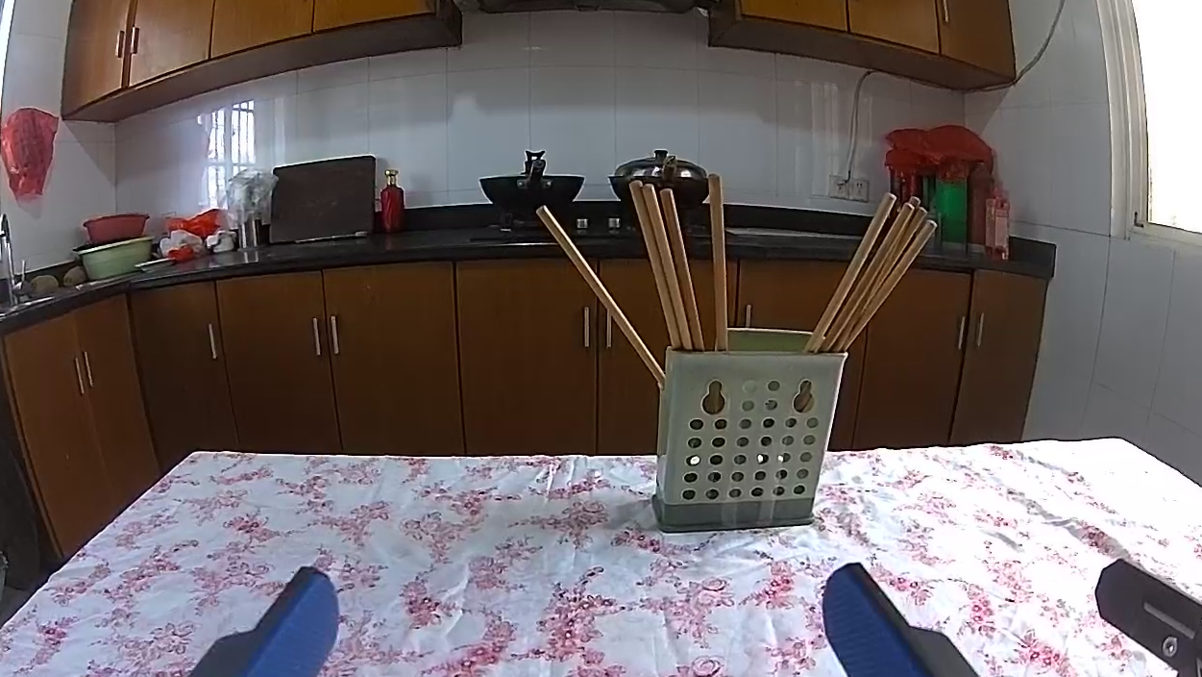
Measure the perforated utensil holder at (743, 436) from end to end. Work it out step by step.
Physical size ≈ 15.2 cm
Opposite edges: (742, 527), (756, 329)
Size in pixels = √((756 - 742)² + (527 - 329)²) = 198 px
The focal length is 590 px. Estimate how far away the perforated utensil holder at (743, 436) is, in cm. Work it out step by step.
Distance = focal length × physical size / size in pixels = 590 × 15.2 / 198 = 45.3 cm
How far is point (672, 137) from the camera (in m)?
1.898
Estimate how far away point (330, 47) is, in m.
1.579
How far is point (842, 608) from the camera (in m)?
0.105
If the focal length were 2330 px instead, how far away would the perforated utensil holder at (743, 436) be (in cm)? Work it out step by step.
Distance = focal length × physical size / size in pixels = 2330 × 15.2 / 198 = 178.9 cm
